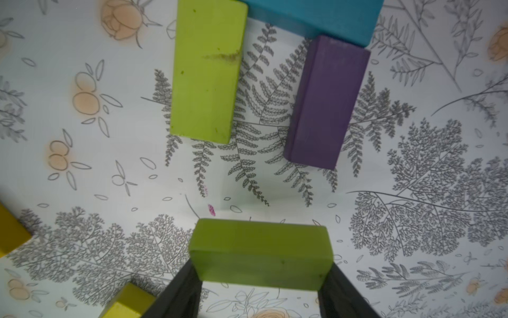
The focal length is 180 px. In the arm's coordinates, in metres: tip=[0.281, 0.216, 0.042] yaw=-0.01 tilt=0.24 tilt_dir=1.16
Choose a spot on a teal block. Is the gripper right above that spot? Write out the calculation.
Teal block: at (316, 16)
Going straight down, the gripper lands at: (257, 261)
Error right in the image ≈ 0.028 m
Error up in the image ≈ 0.113 m
Image right, in the arm's axes = (cos(yaw), sin(yaw)) = (cos(-0.01), sin(-0.01)) = (1.000, -0.010)
Image up, in the arm's axes = (-sin(yaw), cos(yaw)) = (0.010, 1.000)
Move = error right × image right + error up × image up = 0.028 × (1.000, -0.010) + 0.113 × (0.010, 1.000) = (0.029, 0.113) m
New position = tip + move = (0.281, 0.216) + (0.029, 0.113) = (0.310, 0.329) m
Length of the move = √(0.029² + 0.113²) = 0.117 m
Lined up (within 0.02 m)? 0.117 ≥ 0.02, so no
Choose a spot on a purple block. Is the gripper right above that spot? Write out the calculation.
Purple block: at (324, 102)
Going straight down, the gripper lands at: (257, 261)
Error right in the image ≈ 0.035 m
Error up in the image ≈ 0.077 m
Image right, in the arm's axes = (cos(yaw), sin(yaw)) = (cos(-0.01), sin(-0.01)) = (1.000, -0.010)
Image up, in the arm's axes = (-sin(yaw), cos(yaw)) = (0.010, 1.000)
Move = error right × image right + error up × image up = 0.035 × (1.000, -0.010) + 0.077 × (0.010, 1.000) = (0.036, 0.077) m
New position = tip + move = (0.281, 0.216) + (0.036, 0.077) = (0.317, 0.293) m
Length of the move = √(0.036² + 0.077²) = 0.085 m
Lined up (within 0.02 m)? 0.085 ≥ 0.02, so no
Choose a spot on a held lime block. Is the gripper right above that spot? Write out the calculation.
Held lime block: at (261, 247)
Going straight down, the gripper lands at: (257, 261)
Error right in the image ≈ 0.000 m
Error up in the image ≈ 0.022 m
Image right, in the arm's axes = (cos(yaw), sin(yaw)) = (cos(-0.01), sin(-0.01)) = (1.000, -0.010)
Image up, in the arm's axes = (-sin(yaw), cos(yaw)) = (0.010, 1.000)
Move = error right × image right + error up × image up = 0.000 × (1.000, -0.010) + 0.022 × (0.010, 1.000) = (0.000, 0.022) m
New position = tip + move = (0.281, 0.216) + (0.000, 0.022) = (0.281, 0.238) m
Length of the move = √(0.000² + 0.022²) = 0.022 m
Lined up (within 0.02 m)? 0.022 ≥ 0.02, so no
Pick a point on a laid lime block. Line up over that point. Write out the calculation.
Laid lime block: at (208, 71)
Going straight down, the gripper lands at: (257, 261)
Error right in the image ≈ -0.023 m
Error up in the image ≈ 0.090 m
Image right, in the arm's axes = (cos(yaw), sin(yaw)) = (cos(-0.01), sin(-0.01)) = (1.000, -0.010)
Image up, in the arm's axes = (-sin(yaw), cos(yaw)) = (0.010, 1.000)
Move = error right × image right + error up × image up = -0.023 × (1.000, -0.010) + 0.090 × (0.010, 1.000) = (-0.022, 0.090) m
New position = tip + move = (0.281, 0.216) + (-0.022, 0.090) = (0.259, 0.306) m
Length of the move = √((-0.022)² + 0.090²) = 0.093 m
Lined up before the move (within 0.02 m)? 0.093 ≥ 0.02, so no
